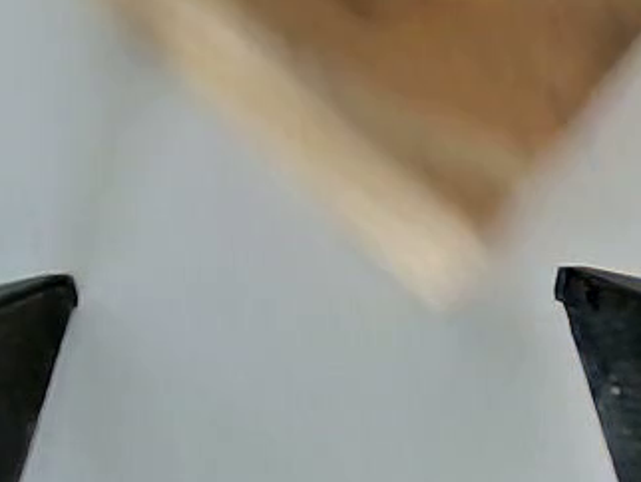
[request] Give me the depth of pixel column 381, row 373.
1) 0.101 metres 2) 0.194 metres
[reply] 1
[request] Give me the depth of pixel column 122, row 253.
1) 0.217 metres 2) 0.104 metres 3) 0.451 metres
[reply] 2
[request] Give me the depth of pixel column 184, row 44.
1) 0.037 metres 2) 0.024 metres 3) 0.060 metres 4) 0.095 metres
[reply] 4
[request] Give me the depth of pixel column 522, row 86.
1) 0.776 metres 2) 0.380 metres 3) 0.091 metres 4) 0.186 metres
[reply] 3
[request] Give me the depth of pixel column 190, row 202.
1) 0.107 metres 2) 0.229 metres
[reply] 1
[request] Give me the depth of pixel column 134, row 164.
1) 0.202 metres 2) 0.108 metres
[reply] 2
